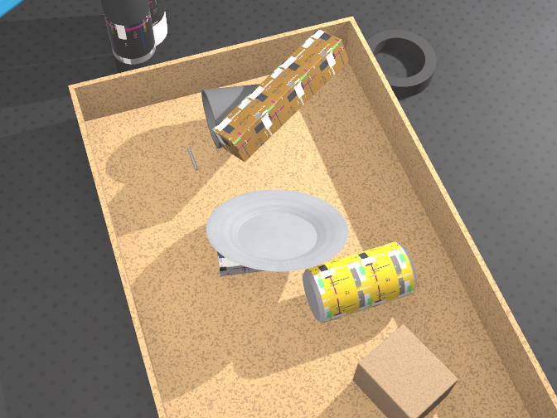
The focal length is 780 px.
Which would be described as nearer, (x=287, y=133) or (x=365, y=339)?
(x=365, y=339)

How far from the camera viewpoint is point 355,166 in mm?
1053

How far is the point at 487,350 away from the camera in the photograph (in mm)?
924

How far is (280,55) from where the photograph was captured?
3.617ft

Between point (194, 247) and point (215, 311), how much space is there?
3.59 inches

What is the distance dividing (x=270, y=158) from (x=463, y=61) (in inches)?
13.26

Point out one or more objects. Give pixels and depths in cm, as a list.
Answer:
- plate [277,230]: 94.8 cm
- can [359,281]: 89.5 cm
- box [404,376]: 84.4 cm

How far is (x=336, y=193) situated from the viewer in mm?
1030

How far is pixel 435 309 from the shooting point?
3.113 feet

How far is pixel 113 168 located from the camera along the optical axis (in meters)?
1.042

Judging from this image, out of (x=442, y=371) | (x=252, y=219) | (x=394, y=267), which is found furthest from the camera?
(x=252, y=219)

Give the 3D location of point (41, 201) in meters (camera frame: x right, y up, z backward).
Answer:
(-0.308, 0.009, -1.017)

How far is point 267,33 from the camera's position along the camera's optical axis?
117.5 cm

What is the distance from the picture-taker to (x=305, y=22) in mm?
1188

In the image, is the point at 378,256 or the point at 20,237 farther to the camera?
the point at 20,237

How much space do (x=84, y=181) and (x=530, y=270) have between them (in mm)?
585

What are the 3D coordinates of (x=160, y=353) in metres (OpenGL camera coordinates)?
(-0.138, -0.168, -0.913)

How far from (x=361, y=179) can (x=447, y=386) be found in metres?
0.314
